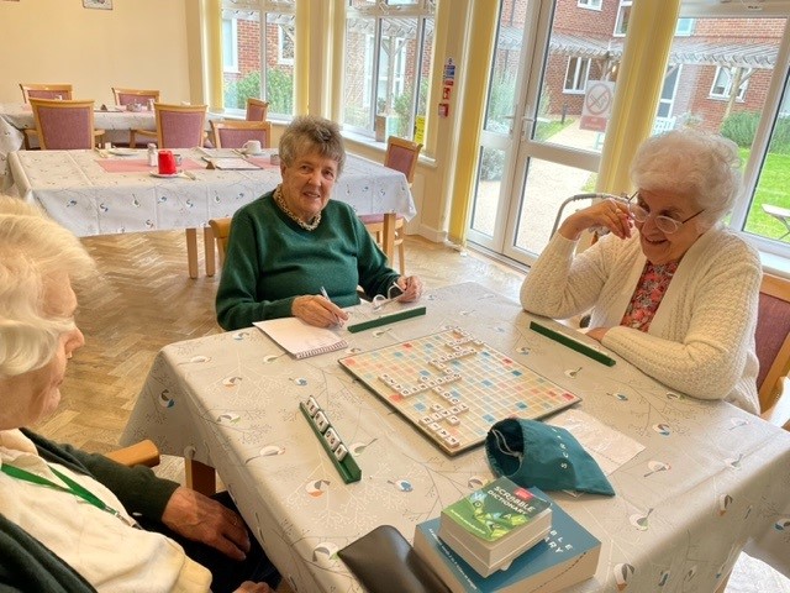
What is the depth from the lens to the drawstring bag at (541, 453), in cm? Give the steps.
Edges: (485, 451), (608, 478)
Real size across the line of sight ≈ 20.8 cm
Apparent size = √((608 - 485)² + (478 - 451)²) = 126 px
Focal length ≈ 560 px
Distance from the camera = focal length · real size / apparent size = 560 · 20.8 / 126 = 92.4 cm
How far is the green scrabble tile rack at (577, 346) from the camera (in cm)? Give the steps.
Edges: (530, 322), (615, 364)
Real size across the line of sight ≈ 24.3 cm
Apparent size = √((615 - 530)² + (364 - 322)²) = 95 px
Distance from the camera = focal length · real size / apparent size = 560 · 24.3 / 95 = 143.2 cm
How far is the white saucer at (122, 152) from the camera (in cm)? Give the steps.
Edges: (107, 150), (137, 154)
Real size across the line of sight ≈ 18.5 cm
Apparent size = √((137 - 107)² + (154 - 150)²) = 30 px
Distance from the camera = focal length · real size / apparent size = 560 · 18.5 / 30 = 345.3 cm
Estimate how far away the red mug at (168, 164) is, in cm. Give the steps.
Edges: (167, 149), (167, 175)
Real size across the line of sight ≈ 14.2 cm
Apparent size = 175 - 149 = 26 px
Distance from the camera = focal length · real size / apparent size = 560 · 14.2 / 26 = 305.8 cm
